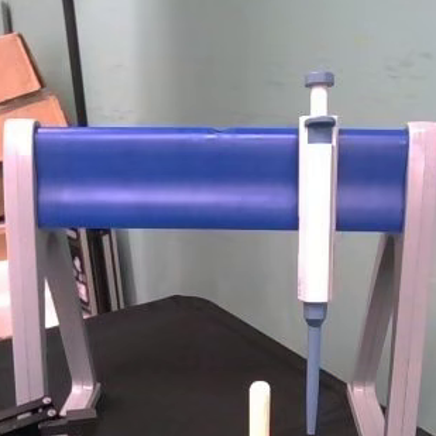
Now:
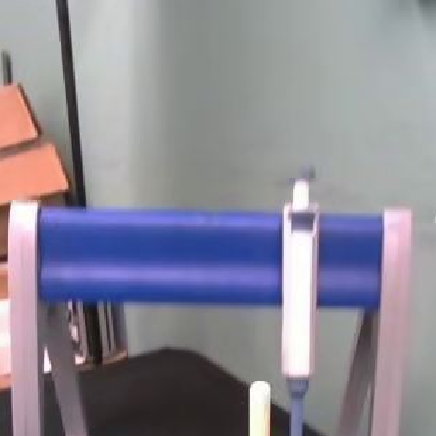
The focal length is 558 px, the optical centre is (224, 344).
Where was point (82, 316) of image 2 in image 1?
[90, 273]
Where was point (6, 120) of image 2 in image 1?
[7, 71]
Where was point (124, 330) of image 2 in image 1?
[133, 286]
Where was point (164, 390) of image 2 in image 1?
[173, 336]
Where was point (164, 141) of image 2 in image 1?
[170, 88]
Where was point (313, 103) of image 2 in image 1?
[328, 36]
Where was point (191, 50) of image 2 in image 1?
out of view
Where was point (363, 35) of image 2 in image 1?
out of view
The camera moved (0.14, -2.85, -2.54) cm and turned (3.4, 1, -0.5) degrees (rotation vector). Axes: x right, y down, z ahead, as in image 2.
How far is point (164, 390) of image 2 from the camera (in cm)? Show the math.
Match in image 1: (173, 336)
Lens distortion: small
Corrected for the turn = (173, 336) rotated by (-3.4, -1, 0.5) degrees = (163, 369)
Parallax in y = 369 − 390 = -21 px
Pixels from centre = 369 − 344 = 25 px
Depth = (focal length × move down − pixels from centre × move ahead) / parallax = (558 × (-2.85) − 25 × (-2.54)) / (-21) = (-1590.3 − (-63.5)) / (-21) = -1526.8 / (-21) = 72.7 cm
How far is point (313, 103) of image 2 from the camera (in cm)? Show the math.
Match in image 1: (328, 36)
Lens distortion: too large to triangulate
Depth by eye ≈ 88.4 cm
